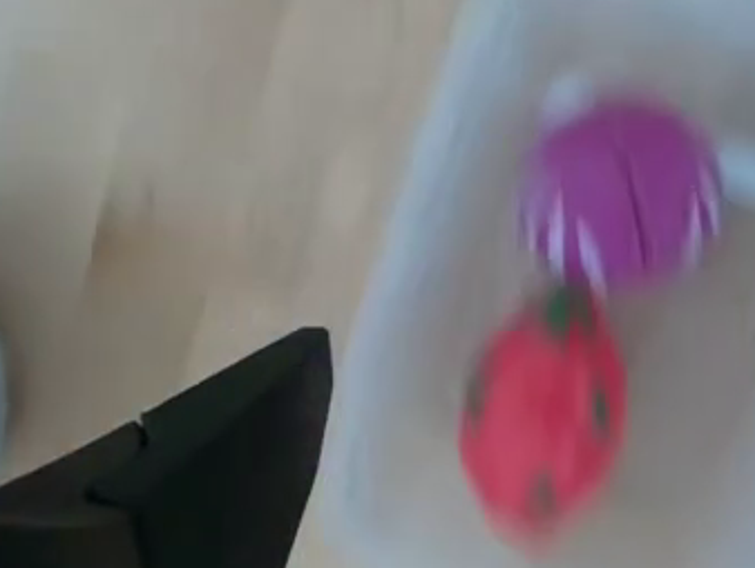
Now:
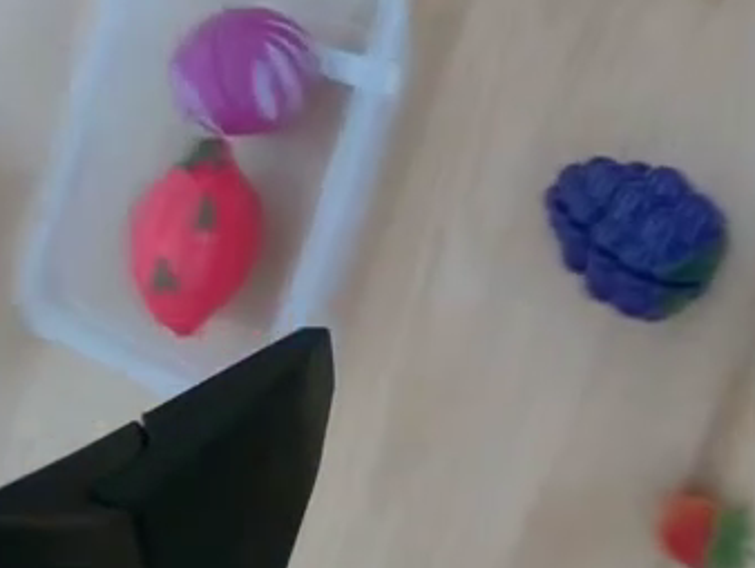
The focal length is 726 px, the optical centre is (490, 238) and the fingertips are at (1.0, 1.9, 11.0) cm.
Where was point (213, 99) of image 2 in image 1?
[619, 249]
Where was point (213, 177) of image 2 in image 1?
[586, 348]
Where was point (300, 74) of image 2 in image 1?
[726, 210]
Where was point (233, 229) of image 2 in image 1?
[608, 412]
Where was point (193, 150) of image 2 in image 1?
[546, 305]
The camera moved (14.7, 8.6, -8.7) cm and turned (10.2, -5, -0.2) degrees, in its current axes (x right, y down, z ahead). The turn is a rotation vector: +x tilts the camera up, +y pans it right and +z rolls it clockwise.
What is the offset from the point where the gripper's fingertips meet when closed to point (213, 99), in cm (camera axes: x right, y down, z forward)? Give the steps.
In image 1: (619, 249)
Lens distortion: small
Without the rotation = (619, 249) rotated by (-10.2, 5, 0.2) degrees = (689, 382)
Disparity in x = 689 - 213 = 476 px
Pixels from centre = 689 - 490 = 199 px
Depth = (focal length × move right - pixels from centre × move ahead) / disparity = (726 × 14.7 - 199 × (-8.7)) / 476 = (10672.2 - (-1731.3)) / 476 = 12403.5 / 476 = 26.1 cm
Right of the camera = (x - centre x) × depth / focal length = (213 - 490) × 26.1 / 726 = -10.0 cm
Down from the camera = (y - centre y) × depth / focal length = (99 - 238) × 26.1 / 726 = -5.0 cm
From the fingertips = (right, down, depth) - fingertips = (-10.0, -5.0, 26.1) - (1.0, 1.9, 11.0) = (-11.0, -6.9, 15.1) cm
Between the fingers? no
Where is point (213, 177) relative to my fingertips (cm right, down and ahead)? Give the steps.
In image 1: (586, 348)
Lens distortion: small
Without the rotation = (586, 348) rotated by (-10.2, 5, 0.2) degrees = (657, 489)
Disparity in x = 657 - 213 = 444 px
Pixels from centre = 657 - 490 = 167 px
Depth = (focal length × move right - pixels from centre × move ahead) / disparity = (726 × 14.7 - 167 × (-8.7)) / 444 = (10672.2 - (-1452.9)) / 444 = 12125.1 / 444 = 27.3 cm
Right of the camera = (x - centre x) × depth / focal length = (213 - 490) × 27.3 / 726 = -10.4 cm
Down from the camera = (y - centre y) × depth / focal length = (177 - 238) × 27.3 / 726 = -2.3 cm
From the fingertips = (right, down, depth) - fingertips = (-10.4, -2.3, 27.3) - (1.0, 1.9, 11.0) = (-11.4, -4.2, 16.3) cm
Between the fingers? no
